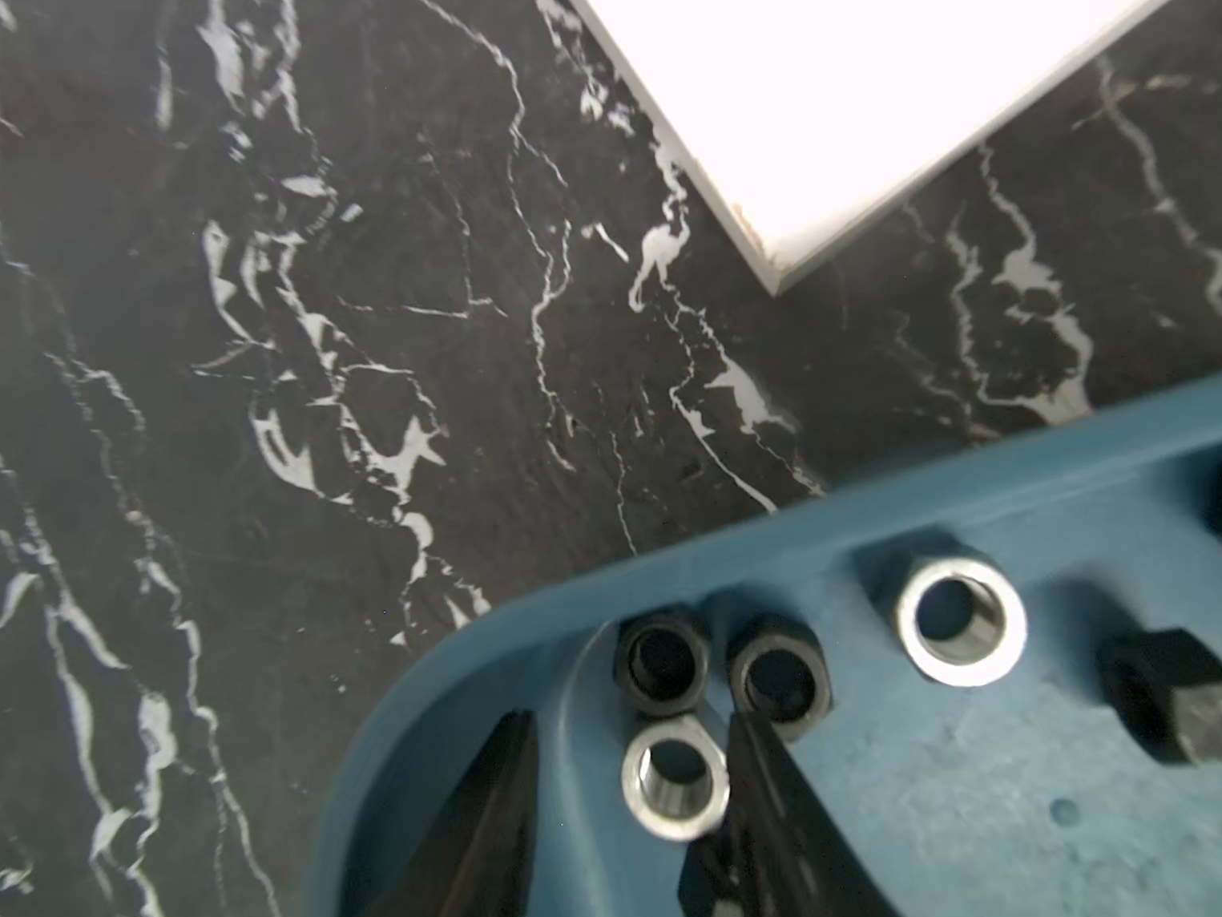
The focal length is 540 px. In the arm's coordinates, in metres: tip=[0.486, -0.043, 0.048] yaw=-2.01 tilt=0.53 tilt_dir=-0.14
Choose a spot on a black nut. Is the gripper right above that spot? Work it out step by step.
Black nut: at (1179, 700)
Spot straight below the gripper: (657, 679)
Error right in the image ≈ 0.094 m
Error up in the image ≈ 0.008 m (measured parallel to the ground, though from here the point appears below the landing spot)
Image right, in the arm's axes = (cos(yaw), sin(yaw)) = (cos(-2.01), sin(-2.01)) = (-0.425, -0.905)
Image up, in the arm's axes = (-sin(yaw), cos(yaw)) = (0.905, -0.425)
Move = error right * image right + error up * image up = 0.094 * (-0.425, -0.905) + 0.008 * (0.905, -0.425) = (-0.033, -0.088) m
Goal = tip + move = (0.486, -0.043) + (-0.033, -0.088) = (0.453, -0.131) m
Length of the move = sqrt((-0.033)^2 + (-0.088)^2) = 0.094 m
Lined up (within 0.02 m)? 0.094 >= 0.02, so no
